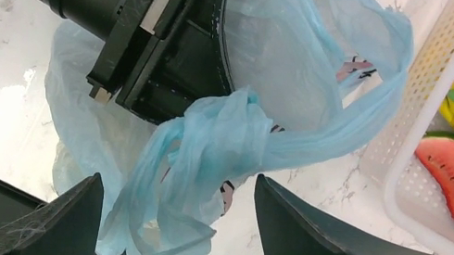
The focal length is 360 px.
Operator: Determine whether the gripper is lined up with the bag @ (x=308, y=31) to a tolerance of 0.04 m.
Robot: No
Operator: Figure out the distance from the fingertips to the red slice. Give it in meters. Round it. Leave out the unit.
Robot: 0.42
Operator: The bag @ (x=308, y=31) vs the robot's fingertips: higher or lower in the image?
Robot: Higher
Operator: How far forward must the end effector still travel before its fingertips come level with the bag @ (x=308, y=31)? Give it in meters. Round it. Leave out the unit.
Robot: 0.08
